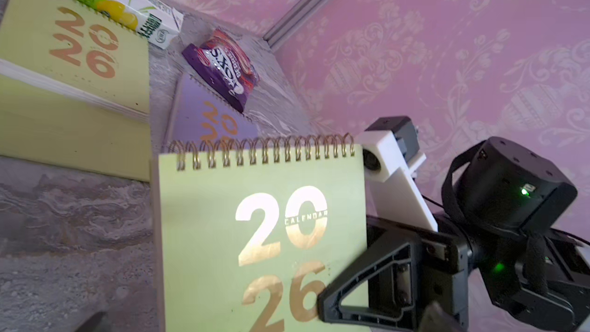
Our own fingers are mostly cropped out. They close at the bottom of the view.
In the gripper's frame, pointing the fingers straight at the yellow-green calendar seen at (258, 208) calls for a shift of 0.6 cm to the left and 2.2 cm down.
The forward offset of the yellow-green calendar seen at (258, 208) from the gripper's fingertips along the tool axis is 8.2 cm.
